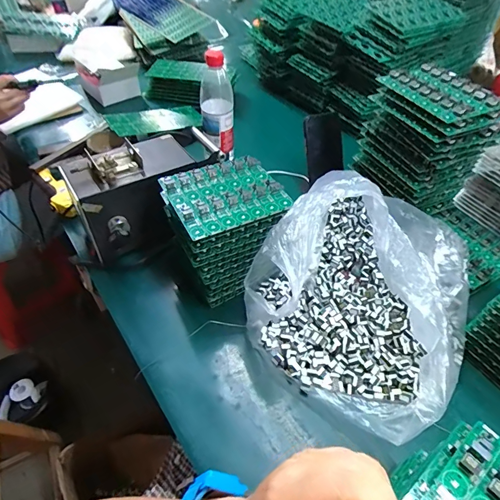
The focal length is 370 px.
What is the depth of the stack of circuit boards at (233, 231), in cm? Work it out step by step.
Edge pixels: (182, 171), (236, 296)
True size ≈ 20.8 cm
Apparent size = √((236 - 182)² + (296 - 171)²) = 136 px
Depth = focal length × true size / apparent size = 370 × 20.8 / 136 = 56.6 cm
